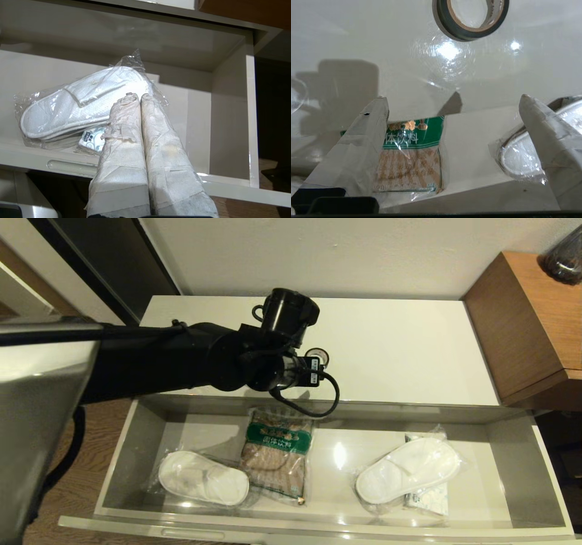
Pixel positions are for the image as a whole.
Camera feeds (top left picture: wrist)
The distance of the white packet at (92,139) from the spot at pixel (87,103) is about 71 mm.
By my estimate, the spot at pixel (82,103) is 447 mm from the camera.
Given the spot at pixel (221,162) and the spot at pixel (247,160), the farther one from the lens is the spot at pixel (221,162).
By my estimate, the white packet at (92,139) is 458 mm from the camera.
The z-distance from the camera to the spot at pixel (263,35) is 442 mm.
From where the picture was taken, the spot at pixel (210,35) is about 456 mm away.
Seen from the camera, the spot at pixel (87,103) lies at a depth of 448 mm.
